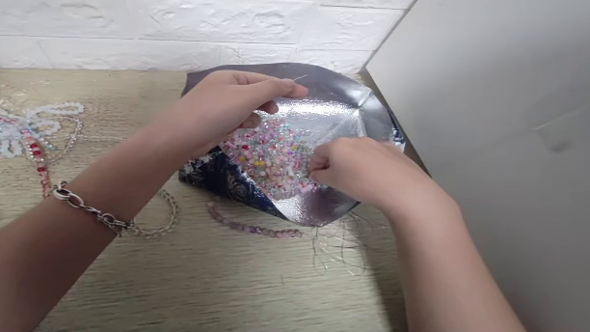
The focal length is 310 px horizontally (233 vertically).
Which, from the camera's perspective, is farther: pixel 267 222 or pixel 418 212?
pixel 267 222

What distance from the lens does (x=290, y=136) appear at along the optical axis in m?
0.349

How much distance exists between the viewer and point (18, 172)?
24.8cm

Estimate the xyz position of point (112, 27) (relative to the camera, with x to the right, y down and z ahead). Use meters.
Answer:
(-0.193, -0.194, 0.274)

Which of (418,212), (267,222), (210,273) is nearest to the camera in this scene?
(418,212)

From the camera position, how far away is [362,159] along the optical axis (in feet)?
0.815

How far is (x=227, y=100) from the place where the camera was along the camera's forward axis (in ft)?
0.601

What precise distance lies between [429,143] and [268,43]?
0.771 feet

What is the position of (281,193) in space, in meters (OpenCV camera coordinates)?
(-0.014, 0.033, 0.303)

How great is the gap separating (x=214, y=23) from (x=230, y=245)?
0.968ft

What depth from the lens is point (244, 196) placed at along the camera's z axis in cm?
26.3

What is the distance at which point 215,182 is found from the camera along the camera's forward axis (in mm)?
270

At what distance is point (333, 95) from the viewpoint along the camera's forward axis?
1.167ft

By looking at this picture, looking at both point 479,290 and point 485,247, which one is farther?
point 485,247

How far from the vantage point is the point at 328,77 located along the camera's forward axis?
33.0cm

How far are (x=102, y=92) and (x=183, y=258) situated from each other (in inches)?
9.82

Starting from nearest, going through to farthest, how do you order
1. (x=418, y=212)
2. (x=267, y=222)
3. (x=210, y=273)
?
(x=418, y=212) < (x=210, y=273) < (x=267, y=222)

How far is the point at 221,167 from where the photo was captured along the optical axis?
258 millimetres

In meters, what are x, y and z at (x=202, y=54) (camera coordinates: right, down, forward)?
(-0.113, -0.183, 0.347)

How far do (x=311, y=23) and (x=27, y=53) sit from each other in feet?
1.107

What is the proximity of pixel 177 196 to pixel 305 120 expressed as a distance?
0.181m

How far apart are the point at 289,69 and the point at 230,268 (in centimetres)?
25.0

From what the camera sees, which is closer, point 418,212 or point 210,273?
point 418,212
